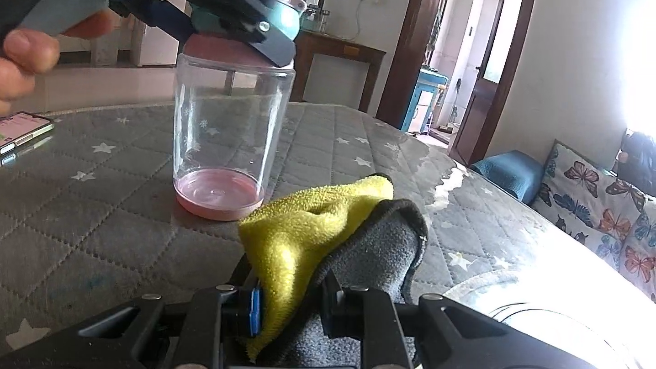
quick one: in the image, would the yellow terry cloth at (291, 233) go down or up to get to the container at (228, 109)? up
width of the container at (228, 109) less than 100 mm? yes
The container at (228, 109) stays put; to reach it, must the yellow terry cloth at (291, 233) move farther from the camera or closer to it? farther
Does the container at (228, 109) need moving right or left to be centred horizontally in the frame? right
